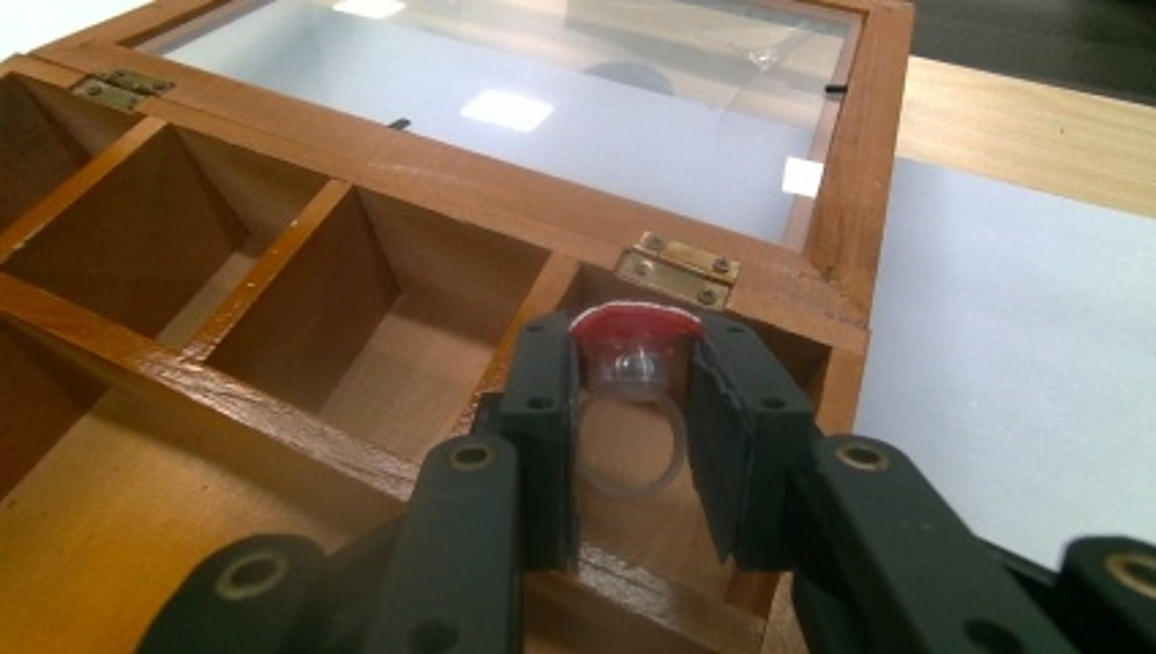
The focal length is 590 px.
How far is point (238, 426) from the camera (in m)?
0.118
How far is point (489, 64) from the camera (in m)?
0.236
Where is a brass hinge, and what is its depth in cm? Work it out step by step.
Pixel: (663, 265)
Endpoints: (624, 252), (730, 287)
Size in the image = √((730 - 624)² + (287 - 252)²) = 112 px
Physical size ≈ 2.5 cm
Distance from the camera = focal length × physical size / size in the image = 590 × 2.5 / 112 = 13.2 cm
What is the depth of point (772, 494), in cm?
7.5
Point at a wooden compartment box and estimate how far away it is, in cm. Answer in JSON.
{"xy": [282, 268], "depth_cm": 13.5}
